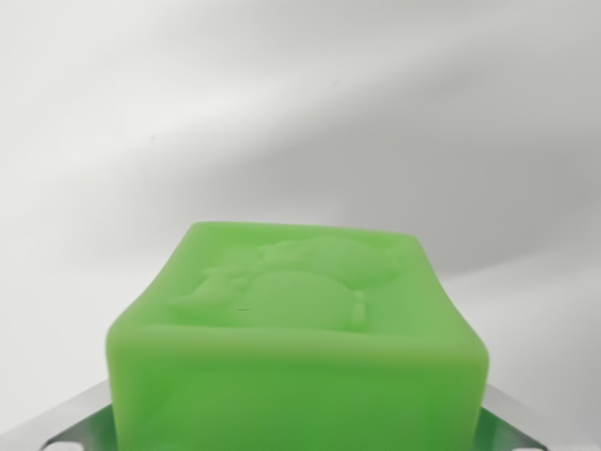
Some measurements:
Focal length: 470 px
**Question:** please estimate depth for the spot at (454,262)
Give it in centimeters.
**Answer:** About 18.3 cm.

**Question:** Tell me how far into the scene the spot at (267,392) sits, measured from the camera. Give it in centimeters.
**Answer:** The depth is 7.1 cm.

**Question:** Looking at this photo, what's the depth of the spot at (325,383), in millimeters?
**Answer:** Roughly 71 mm from the viewpoint.

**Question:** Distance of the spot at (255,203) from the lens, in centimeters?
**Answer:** It's 17.7 cm away.

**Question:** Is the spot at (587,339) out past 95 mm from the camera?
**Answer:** Yes.

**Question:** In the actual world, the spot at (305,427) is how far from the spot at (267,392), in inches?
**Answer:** Close to 0.4 in.

